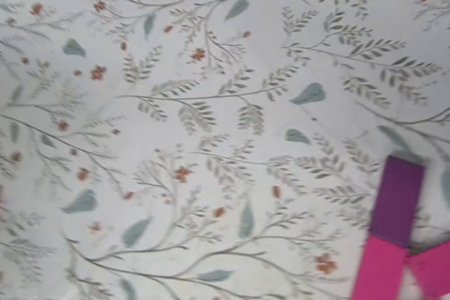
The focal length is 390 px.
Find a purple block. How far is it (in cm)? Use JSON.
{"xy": [402, 177], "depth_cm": 30.0}
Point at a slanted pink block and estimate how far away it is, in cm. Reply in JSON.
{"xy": [383, 256], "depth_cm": 28.1}
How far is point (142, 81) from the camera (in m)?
0.396
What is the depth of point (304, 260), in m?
0.304
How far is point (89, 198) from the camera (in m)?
0.359
